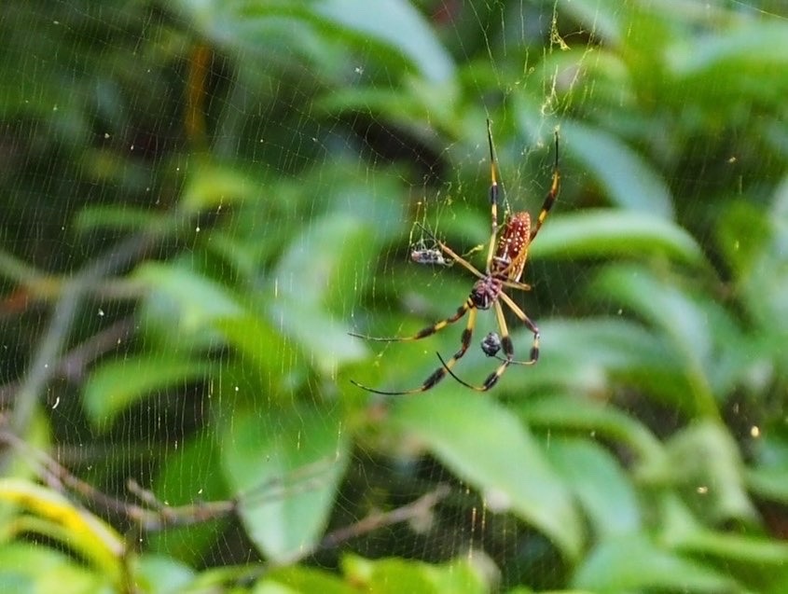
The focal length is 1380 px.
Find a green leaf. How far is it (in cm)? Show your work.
Location: (493, 458)
Edges: (404, 398), (583, 536)
Size in pixels = √((583 − 404)² + (536 − 398)²) = 226 px
Actual size ≈ 9.5 cm
Distance = focal length × actual size ÷ size in pixels = 1380 × 9.5 ÷ 226 = 58.0 cm
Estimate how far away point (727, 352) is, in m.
0.675
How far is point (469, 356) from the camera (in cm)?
64.6
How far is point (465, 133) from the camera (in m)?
0.669
